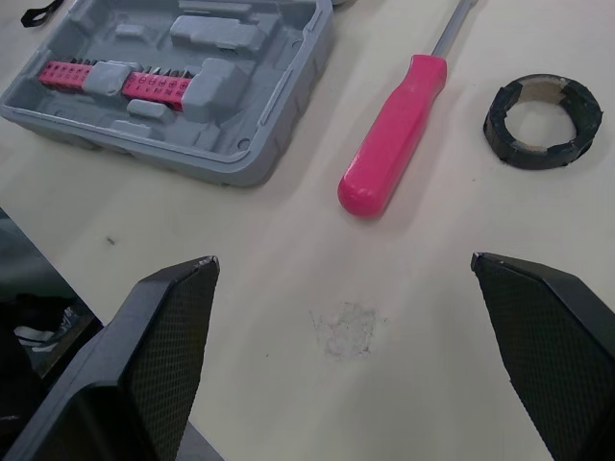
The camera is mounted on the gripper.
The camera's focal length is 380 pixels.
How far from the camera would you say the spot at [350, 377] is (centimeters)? 14.5 cm
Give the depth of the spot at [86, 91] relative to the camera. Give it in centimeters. 22.8 cm
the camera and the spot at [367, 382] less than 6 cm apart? No
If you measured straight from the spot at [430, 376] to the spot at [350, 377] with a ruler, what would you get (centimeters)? 3.0 cm
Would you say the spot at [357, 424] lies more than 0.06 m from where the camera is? Yes
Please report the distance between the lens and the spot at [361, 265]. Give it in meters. 0.161 m
